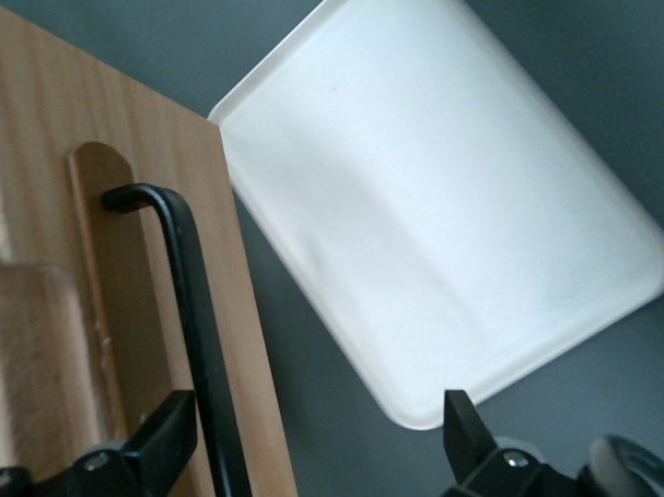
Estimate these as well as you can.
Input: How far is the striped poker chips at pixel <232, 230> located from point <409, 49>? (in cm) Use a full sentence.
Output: I'd need a view that shows the striped poker chips, and this one doesn't.
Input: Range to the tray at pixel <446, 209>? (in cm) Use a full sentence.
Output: The range from the camera to the tray at pixel <446, 209> is 38.0 cm.
